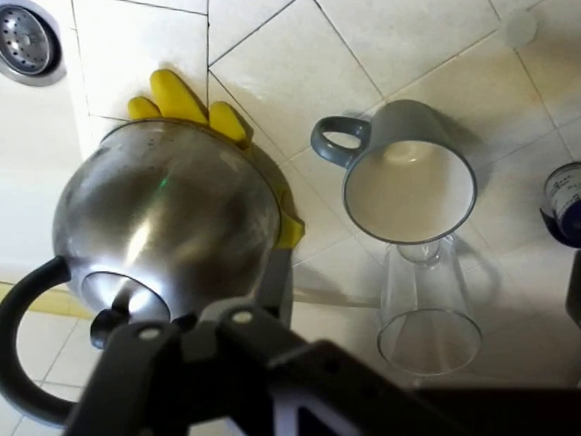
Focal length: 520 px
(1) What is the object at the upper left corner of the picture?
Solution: A sink drain.
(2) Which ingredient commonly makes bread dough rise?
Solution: Yeast.
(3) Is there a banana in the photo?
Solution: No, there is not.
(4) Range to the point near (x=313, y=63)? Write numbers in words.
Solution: seventeen inches
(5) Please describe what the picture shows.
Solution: The picture shows a metal kettle, yellow rubber gloves, a grey mug and a clear glass on a tiled surface beside a sink, with a black gripper in the foreground.
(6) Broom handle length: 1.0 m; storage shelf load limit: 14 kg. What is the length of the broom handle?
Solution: 1.0 m
